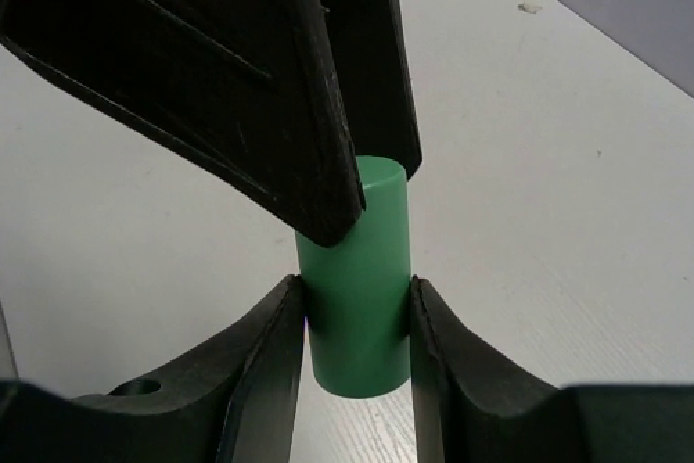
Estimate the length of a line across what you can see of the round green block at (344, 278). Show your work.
Physical span ~ 2.7 cm
Opposite edges: (304, 280), (410, 275)
Apparent span = sqrt((410 - 304)**2 + (280 - 275)**2) = 106 px
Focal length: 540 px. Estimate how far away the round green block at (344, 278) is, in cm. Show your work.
Depth = focal length * physical span / apparent span = 540 * 2.7 / 106 = 13.8 cm
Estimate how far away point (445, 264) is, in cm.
44.7
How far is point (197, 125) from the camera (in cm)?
11.7
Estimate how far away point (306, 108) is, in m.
0.112
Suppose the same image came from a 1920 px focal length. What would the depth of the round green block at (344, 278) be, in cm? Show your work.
Depth = focal length * physical span / apparent span = 1920 * 2.7 / 106 = 48.9 cm
